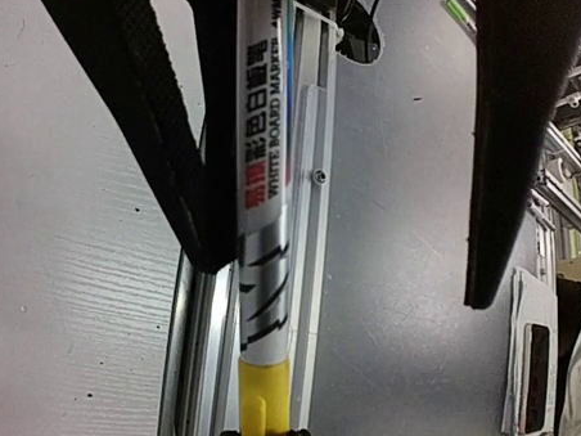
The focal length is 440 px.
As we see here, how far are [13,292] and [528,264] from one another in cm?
61.3

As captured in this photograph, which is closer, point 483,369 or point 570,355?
point 483,369

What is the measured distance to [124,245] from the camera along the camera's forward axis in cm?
26.1

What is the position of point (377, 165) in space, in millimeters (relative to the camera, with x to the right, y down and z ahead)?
(81, -49, 399)

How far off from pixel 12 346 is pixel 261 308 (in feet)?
0.675

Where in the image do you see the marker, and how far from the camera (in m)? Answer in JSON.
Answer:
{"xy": [264, 179], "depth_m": 0.080}

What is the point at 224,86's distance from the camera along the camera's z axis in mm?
95

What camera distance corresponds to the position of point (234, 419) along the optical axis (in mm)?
270

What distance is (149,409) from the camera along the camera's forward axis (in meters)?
0.248

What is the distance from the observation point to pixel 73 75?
0.849 ft

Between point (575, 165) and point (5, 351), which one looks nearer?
point (5, 351)

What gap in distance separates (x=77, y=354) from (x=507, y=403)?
1.588 ft

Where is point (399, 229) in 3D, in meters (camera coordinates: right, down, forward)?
(0.101, 0.011, 0.400)

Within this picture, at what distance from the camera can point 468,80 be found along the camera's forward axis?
1.831ft

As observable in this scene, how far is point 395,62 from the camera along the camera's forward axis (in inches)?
17.90

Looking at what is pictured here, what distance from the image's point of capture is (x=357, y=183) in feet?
1.243

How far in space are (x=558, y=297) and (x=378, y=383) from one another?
696 mm

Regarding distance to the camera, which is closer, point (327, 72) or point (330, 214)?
point (330, 214)
